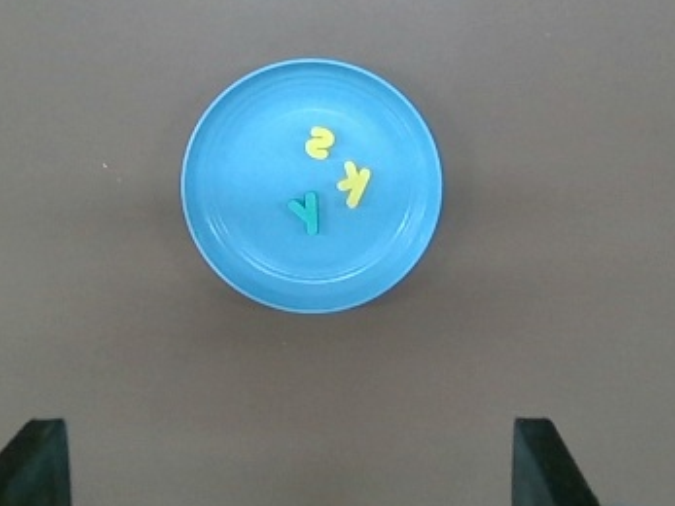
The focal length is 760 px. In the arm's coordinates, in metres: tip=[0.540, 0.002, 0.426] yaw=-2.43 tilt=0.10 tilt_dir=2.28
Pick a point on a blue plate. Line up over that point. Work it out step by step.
Blue plate: pixel (302, 230)
Going straight down, the gripper lands at: (327, 127)
Gap right in the picture ≈ -0.021 m
Gap up in the picture ≈ -0.081 m
Picture right, in the arm's axes = (cos(yaw), sin(yaw)) = (cos(-2.43), sin(-2.43)) = (-0.757, -0.653)
Picture up, in the arm's axes = (-sin(yaw), cos(yaw)) = (0.653, -0.757)
Move = gap right · picture right + gap up · picture up = -0.021 · (-0.757, -0.653) + (-0.081) · (0.653, -0.757) = (-0.037, 0.075) m
New position = tip + move = (0.540, 0.002) + (-0.037, 0.075) = (0.503, 0.077) m
Length of the move = √((-0.037)² + 0.075²) = 0.084 m
Already lined up (within 0.02 m)? 0.084 ≥ 0.02, so no
